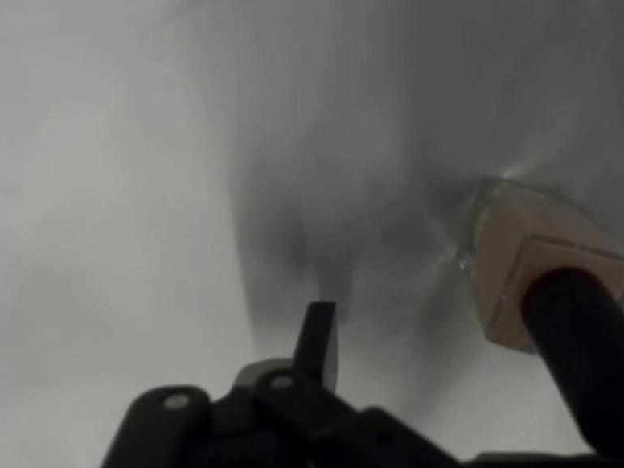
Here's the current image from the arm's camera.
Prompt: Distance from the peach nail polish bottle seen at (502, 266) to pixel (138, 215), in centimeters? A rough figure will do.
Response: 10 centimeters

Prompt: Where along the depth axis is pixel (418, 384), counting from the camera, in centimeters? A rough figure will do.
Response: 18 centimeters

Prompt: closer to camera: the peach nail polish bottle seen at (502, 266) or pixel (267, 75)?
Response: The peach nail polish bottle seen at (502, 266)

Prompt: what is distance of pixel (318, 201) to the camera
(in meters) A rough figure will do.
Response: 0.16 meters

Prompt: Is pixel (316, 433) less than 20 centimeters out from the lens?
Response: Yes

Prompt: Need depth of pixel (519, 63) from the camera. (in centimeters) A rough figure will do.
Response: 14 centimeters

